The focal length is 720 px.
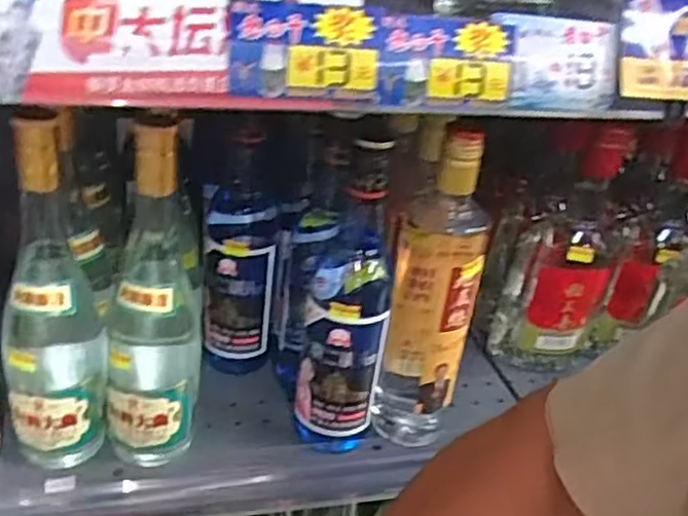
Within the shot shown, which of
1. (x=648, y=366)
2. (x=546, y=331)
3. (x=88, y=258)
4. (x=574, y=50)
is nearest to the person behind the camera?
(x=648, y=366)

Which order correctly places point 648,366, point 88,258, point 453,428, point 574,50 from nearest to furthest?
point 648,366
point 574,50
point 88,258
point 453,428

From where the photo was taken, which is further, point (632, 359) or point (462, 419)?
point (462, 419)

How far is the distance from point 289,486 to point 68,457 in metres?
0.176

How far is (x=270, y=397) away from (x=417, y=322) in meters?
0.148

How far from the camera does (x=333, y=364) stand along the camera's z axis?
55.2 centimetres

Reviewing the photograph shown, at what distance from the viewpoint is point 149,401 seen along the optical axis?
519mm

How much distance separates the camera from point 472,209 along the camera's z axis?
1.720 feet

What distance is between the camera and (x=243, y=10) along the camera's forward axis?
0.382 metres

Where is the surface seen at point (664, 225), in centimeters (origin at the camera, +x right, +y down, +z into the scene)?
(30.1, -3.0, 69.4)

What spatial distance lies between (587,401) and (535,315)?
13.29 inches

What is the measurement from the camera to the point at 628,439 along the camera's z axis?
13.21 inches

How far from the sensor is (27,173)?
1.463 ft

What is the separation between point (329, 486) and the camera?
0.595 metres

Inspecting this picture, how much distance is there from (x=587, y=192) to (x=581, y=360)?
0.183m

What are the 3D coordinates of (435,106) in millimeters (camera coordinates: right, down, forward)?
(55, -91, 435)

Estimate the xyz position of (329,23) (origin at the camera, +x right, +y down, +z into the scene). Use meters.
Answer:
(-0.008, -0.130, 0.398)

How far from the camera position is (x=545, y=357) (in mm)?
726

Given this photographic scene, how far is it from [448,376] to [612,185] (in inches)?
9.01

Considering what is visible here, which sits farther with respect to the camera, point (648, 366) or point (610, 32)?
point (610, 32)

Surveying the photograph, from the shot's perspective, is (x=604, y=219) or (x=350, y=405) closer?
(x=350, y=405)

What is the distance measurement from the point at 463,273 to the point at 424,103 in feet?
0.503

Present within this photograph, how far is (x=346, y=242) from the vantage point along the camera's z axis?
1.797 feet
